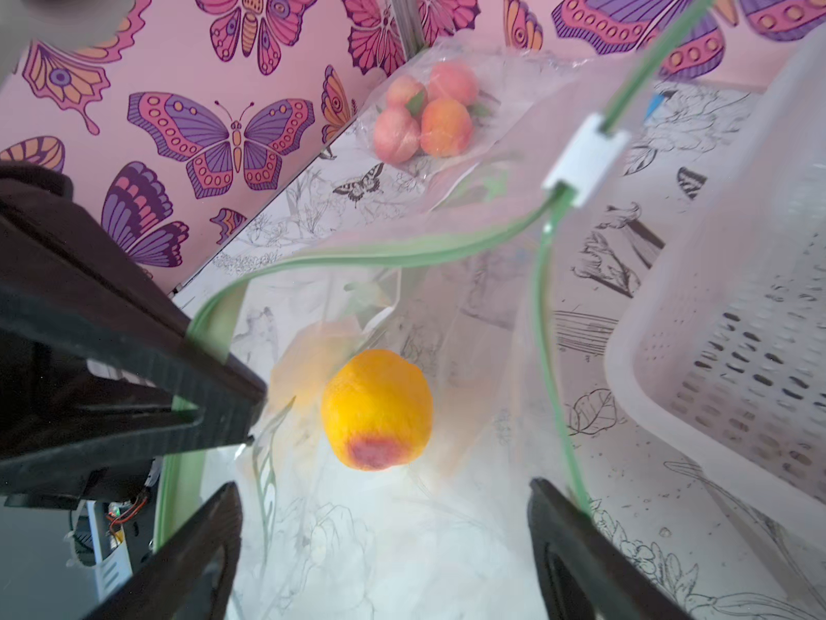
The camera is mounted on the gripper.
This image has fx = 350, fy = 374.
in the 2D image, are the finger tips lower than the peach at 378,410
yep

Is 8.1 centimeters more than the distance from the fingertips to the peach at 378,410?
nope

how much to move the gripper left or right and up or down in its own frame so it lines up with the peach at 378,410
0.5 centimeters left / 6.3 centimeters down

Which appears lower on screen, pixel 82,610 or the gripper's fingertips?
pixel 82,610

